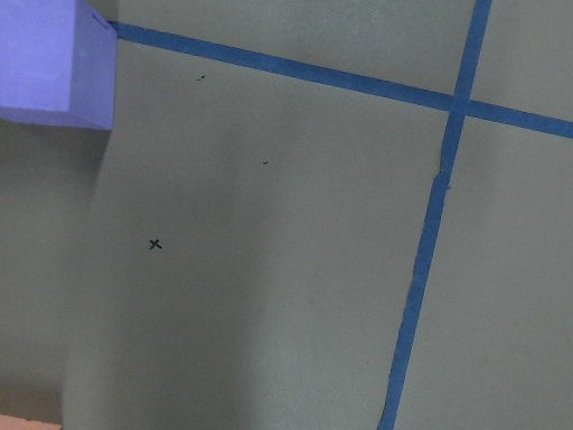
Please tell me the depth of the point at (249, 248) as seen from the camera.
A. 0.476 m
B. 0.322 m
B.
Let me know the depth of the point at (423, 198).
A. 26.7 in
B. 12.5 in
B.
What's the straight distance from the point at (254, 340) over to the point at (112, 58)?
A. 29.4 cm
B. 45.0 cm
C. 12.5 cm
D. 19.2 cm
D.
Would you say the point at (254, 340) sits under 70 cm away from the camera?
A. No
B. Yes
B.
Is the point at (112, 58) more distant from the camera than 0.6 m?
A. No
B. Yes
A.
